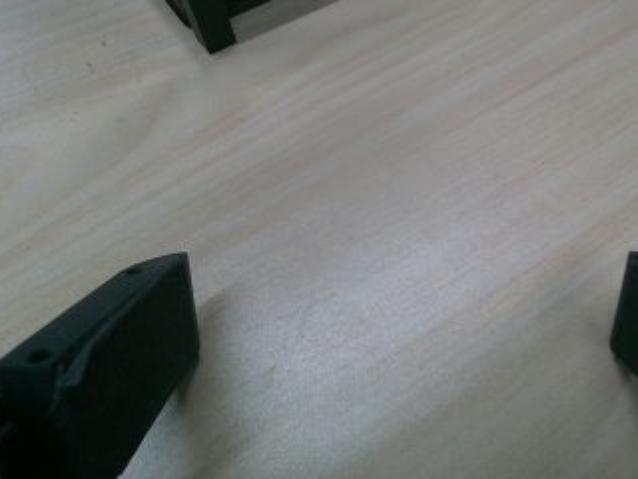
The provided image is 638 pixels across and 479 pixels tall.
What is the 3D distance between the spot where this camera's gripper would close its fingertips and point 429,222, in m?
0.015

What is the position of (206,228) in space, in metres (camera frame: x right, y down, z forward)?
(-0.029, -0.003, 0.117)

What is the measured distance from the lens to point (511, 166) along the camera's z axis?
0.118 m

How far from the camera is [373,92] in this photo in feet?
0.438

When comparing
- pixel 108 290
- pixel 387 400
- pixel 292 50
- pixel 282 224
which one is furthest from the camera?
pixel 292 50

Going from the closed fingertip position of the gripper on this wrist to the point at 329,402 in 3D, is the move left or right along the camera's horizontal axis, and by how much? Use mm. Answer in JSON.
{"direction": "left", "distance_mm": 18}

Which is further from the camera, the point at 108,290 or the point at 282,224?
the point at 282,224

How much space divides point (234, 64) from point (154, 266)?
0.088 m

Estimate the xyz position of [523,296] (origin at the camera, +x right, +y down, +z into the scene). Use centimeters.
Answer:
(5.0, 1.4, 10.1)

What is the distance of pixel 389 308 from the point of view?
10.3 cm

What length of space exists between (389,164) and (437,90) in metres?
0.032

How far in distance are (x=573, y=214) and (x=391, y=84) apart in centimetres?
6.6

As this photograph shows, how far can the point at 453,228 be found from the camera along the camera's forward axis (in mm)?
111

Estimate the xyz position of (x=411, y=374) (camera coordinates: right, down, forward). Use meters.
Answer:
(0.021, 0.030, 0.096)

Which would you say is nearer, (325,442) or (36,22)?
(325,442)

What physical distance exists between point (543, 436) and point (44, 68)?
178mm

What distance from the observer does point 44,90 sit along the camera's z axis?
0.475 ft

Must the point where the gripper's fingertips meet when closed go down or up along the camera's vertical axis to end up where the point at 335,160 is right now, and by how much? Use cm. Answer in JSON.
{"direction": "up", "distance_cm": 3.0}

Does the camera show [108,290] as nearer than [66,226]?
Yes

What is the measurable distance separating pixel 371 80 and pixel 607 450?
116 mm

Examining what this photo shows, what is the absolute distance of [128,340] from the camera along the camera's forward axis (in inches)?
2.71

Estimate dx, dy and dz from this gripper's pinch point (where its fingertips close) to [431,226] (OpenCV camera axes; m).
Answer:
(0.009, -0.011, 0.000)

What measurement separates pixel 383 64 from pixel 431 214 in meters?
0.057

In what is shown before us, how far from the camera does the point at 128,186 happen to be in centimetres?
12.6

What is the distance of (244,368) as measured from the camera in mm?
101

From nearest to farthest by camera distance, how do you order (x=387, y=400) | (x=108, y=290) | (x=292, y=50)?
1. (x=108, y=290)
2. (x=387, y=400)
3. (x=292, y=50)

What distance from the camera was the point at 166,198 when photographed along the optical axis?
0.123 m
